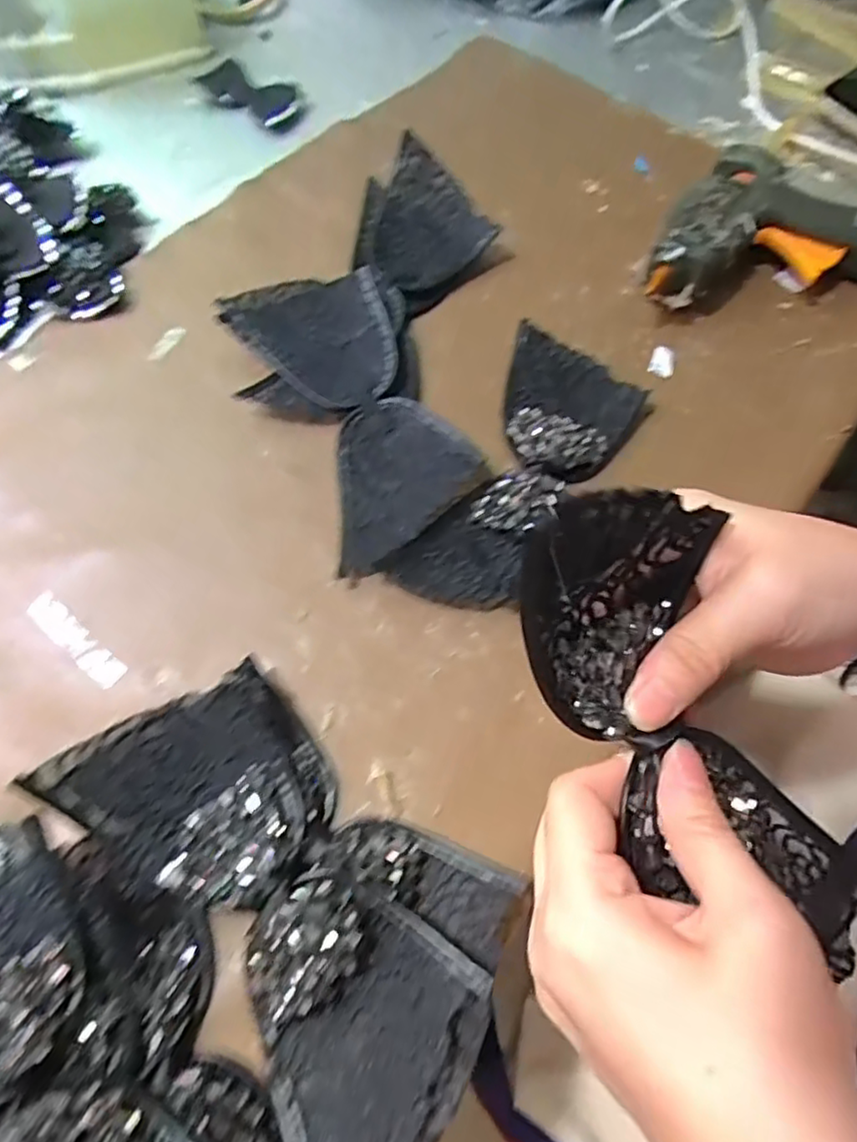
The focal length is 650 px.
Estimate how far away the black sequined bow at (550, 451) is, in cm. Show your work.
Edge pixels: (586, 354), (444, 606)
True span ≈ 17.0 cm
Span in the image = sqrt((586 - 444)^2 + (606 - 354)^2) = 289 px
Depth = focal length * true span / span in the image = 650 * 17.0 / 289 = 38.2 cm
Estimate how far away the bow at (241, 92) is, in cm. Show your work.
Edge pixels: (196, 76), (296, 123)
True span ≈ 9.4 cm
Span in the image = sqrt((296 - 196)^2 + (123 - 76)^2) = 110 px
Depth = focal length * true span / span in the image = 650 * 9.4 / 110 = 55.5 cm
